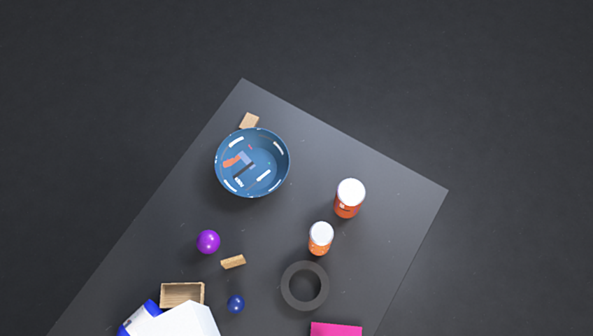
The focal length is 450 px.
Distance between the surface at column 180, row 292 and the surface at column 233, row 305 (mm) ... 142
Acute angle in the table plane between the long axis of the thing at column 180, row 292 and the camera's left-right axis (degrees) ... 1
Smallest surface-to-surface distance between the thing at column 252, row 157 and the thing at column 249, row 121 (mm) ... 23
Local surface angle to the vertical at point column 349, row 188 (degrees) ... 90
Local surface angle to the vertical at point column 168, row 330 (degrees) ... 90
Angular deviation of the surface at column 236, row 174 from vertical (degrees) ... 90
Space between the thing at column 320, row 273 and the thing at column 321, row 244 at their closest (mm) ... 21
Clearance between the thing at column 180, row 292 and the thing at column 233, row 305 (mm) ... 58
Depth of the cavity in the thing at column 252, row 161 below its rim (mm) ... 49
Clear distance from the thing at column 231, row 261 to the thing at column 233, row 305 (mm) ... 67
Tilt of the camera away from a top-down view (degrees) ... 21
